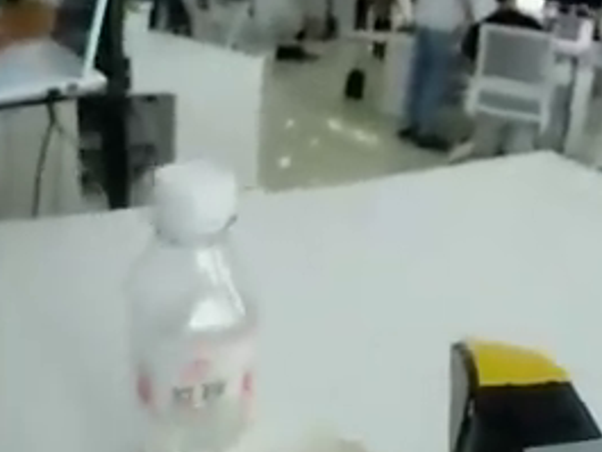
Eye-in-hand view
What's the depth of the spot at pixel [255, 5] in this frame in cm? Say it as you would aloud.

four hundred sixty-five centimetres

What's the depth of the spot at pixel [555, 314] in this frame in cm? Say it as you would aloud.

forty-one centimetres

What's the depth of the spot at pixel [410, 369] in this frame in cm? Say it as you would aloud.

thirty-five centimetres

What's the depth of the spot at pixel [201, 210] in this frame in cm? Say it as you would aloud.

seventeen centimetres

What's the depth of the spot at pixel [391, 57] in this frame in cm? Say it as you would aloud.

four hundred twenty-one centimetres

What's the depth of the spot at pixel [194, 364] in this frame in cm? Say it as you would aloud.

eighteen centimetres

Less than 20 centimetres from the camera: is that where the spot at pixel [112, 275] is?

nope

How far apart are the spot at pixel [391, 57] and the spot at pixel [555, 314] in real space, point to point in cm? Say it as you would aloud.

four hundred sixteen centimetres

